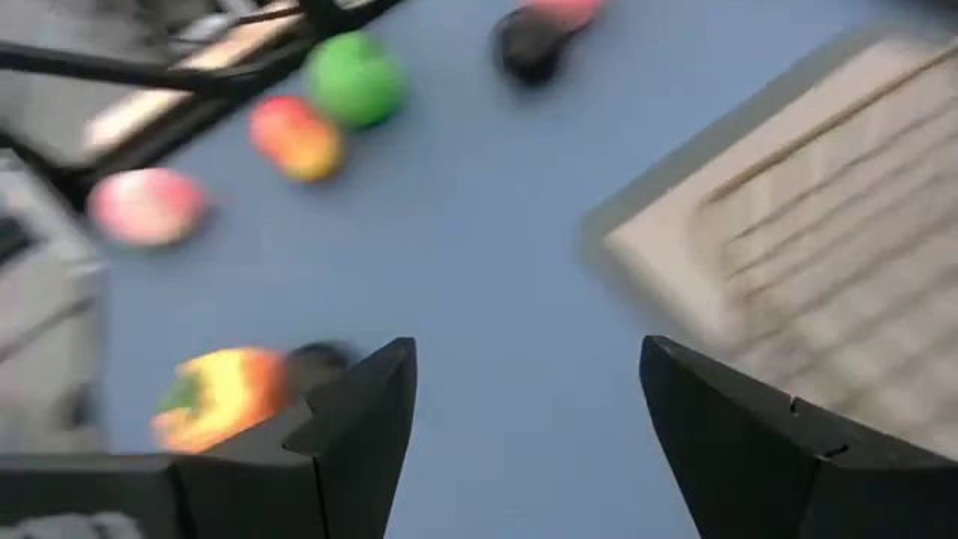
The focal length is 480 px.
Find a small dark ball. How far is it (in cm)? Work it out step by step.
Position in the image: (530, 35)
Edges: (498, 30), (559, 61)
Span in pixels = √((559 − 498)² + (61 − 30)²) = 68 px
True span ≈ 6.0 cm
Depth = focal length × true span ÷ span in pixels = 480 × 6.0 ÷ 68 = 42.4 cm
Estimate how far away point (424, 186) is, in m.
0.43
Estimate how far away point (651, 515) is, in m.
0.26
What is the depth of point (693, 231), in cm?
32.7
